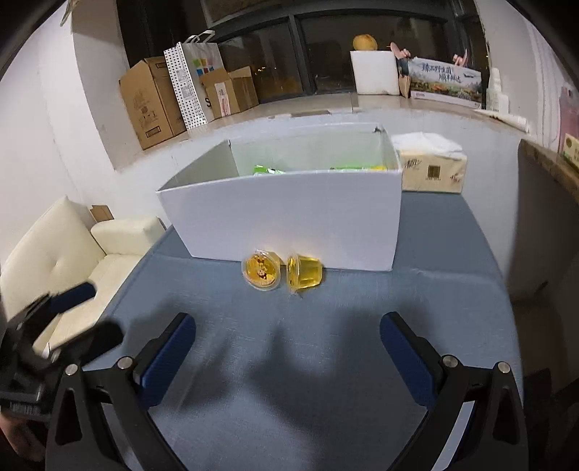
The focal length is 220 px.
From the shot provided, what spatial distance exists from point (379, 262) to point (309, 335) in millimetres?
107

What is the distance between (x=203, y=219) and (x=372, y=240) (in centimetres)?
19.2

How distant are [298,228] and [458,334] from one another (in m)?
0.197

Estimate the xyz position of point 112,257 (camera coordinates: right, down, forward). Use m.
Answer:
(-0.929, 0.035, 0.928)

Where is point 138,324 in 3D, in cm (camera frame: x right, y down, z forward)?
(-20.1, 10.1, 24.5)

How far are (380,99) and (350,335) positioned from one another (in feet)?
2.106

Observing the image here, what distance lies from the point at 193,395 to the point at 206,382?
21 mm

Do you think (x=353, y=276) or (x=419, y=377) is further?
(x=353, y=276)

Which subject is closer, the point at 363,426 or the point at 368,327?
the point at 363,426

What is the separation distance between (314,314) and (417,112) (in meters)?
0.464

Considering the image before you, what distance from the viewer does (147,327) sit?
0.783 feet

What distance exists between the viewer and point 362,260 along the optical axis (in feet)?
0.759

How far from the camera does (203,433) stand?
138mm

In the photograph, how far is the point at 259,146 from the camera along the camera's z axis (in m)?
0.381

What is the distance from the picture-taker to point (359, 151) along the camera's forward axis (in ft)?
1.089

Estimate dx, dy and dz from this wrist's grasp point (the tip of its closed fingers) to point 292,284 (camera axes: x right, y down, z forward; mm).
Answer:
(6, -1, 102)

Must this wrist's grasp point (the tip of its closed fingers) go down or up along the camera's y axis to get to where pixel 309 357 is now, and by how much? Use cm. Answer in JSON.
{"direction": "down", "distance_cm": 5.9}

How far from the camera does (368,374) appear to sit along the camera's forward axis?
6.24 inches

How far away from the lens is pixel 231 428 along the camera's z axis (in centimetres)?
14.2

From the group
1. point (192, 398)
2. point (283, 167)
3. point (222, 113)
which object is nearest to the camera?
point (192, 398)

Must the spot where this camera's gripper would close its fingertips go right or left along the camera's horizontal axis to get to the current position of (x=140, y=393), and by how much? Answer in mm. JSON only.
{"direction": "left", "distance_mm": 52}

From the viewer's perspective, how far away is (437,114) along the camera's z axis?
0.335m

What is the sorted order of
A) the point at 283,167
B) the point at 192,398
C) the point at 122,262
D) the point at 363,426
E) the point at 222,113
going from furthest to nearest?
the point at 122,262
the point at 222,113
the point at 283,167
the point at 192,398
the point at 363,426

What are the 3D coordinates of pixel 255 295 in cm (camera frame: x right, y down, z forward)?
(-3.4, 5.1, 24.9)

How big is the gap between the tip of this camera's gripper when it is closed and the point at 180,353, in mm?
66

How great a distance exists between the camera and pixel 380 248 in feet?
0.696

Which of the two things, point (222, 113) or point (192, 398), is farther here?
point (222, 113)
